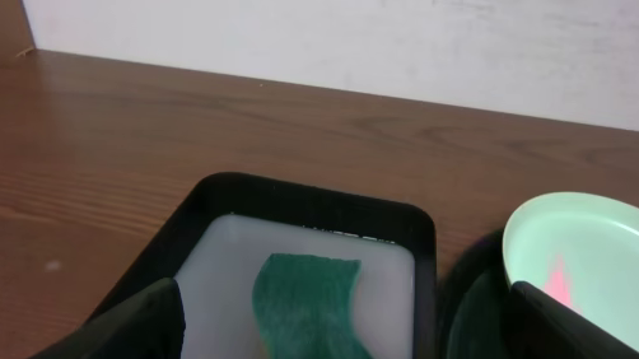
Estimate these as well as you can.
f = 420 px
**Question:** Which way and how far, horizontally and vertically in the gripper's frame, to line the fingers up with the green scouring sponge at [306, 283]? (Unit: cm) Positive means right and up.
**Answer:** [-2.4, -11.7]

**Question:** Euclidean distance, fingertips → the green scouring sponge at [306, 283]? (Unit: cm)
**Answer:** 17.7

